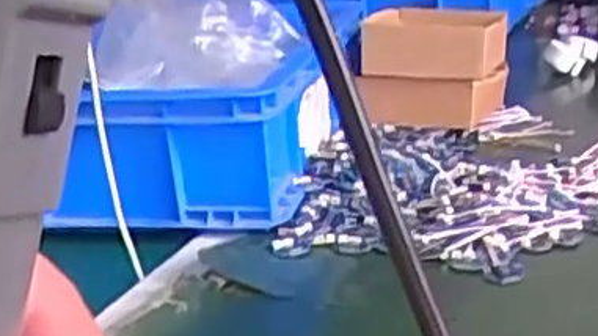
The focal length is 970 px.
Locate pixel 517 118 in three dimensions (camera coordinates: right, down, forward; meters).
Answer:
(0.250, -0.057, 1.101)

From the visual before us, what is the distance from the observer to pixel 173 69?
87.8cm

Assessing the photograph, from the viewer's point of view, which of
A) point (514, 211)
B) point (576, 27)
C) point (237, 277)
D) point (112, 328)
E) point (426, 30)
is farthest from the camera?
point (576, 27)

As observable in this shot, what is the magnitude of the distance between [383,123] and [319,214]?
0.256m

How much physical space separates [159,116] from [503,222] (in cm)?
28.5

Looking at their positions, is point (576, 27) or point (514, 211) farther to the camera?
point (576, 27)

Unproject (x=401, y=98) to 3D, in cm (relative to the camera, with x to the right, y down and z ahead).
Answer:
(10.9, -7.5, 103.7)

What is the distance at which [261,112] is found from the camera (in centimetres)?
76.7

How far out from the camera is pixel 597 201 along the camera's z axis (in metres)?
0.820

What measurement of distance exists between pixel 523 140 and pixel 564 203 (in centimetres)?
22.9

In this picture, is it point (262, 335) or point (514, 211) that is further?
point (514, 211)

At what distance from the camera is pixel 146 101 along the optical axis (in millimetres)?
773

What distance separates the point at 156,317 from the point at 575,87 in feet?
2.713

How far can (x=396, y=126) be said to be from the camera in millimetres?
1020

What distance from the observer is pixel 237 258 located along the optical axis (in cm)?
73.9

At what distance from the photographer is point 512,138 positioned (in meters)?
1.039

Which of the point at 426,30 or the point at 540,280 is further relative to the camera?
the point at 426,30

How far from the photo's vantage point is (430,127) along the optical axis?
3.404 ft

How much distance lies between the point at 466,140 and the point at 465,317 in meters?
0.397

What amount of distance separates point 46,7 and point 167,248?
67.7 centimetres

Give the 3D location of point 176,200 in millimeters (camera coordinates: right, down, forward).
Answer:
(-99, 26, 801)

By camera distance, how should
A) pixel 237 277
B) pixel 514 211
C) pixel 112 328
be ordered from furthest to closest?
1. pixel 514 211
2. pixel 237 277
3. pixel 112 328

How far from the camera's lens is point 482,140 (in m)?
1.023
